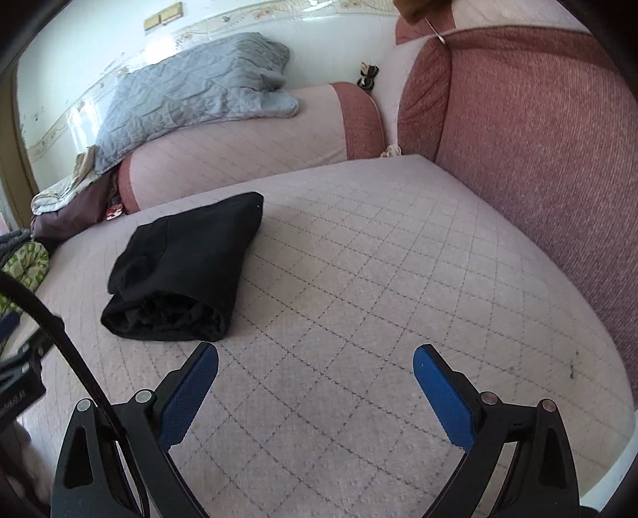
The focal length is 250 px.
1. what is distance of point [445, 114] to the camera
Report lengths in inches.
19.4 inches.
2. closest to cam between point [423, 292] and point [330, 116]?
Point [423, 292].
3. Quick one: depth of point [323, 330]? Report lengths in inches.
8.1 inches.
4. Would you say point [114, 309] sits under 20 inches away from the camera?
Yes.
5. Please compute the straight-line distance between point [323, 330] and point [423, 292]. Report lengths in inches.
4.0 inches.
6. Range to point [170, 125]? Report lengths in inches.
19.7 inches.
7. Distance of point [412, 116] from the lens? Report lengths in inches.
19.9 inches.
